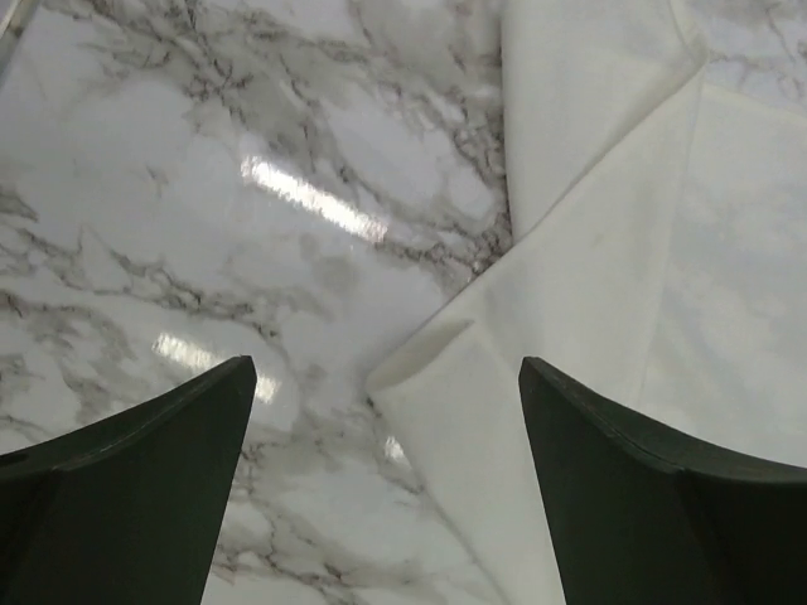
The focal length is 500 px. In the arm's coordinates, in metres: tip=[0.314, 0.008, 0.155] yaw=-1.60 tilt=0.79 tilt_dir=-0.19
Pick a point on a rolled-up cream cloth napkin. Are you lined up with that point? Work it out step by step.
Rolled-up cream cloth napkin: pixel (662, 299)
Where the gripper would land, going straight down: (356, 316)
Gap right in the picture ~ 0.200 m
Gap up in the picture ~ 0.007 m
Picture right, in the arm's axes = (cos(yaw), sin(yaw)) = (cos(-1.60), sin(-1.60)) = (-0.029, -1.000)
Picture up, in the arm's axes = (-sin(yaw), cos(yaw)) = (1.000, -0.029)
Move = gap right * picture right + gap up * picture up = 0.200 * (-0.029, -1.000) + 0.007 * (1.000, -0.029) = (0.001, -0.200) m
Goal = tip + move = (0.314, 0.008) + (0.001, -0.200) = (0.315, -0.192) m
Distance to move = sqrt(0.001**2 + (-0.200)**2) = 0.200 m
Lined up (within 0.02 m)? 0.200 >= 0.02, so no
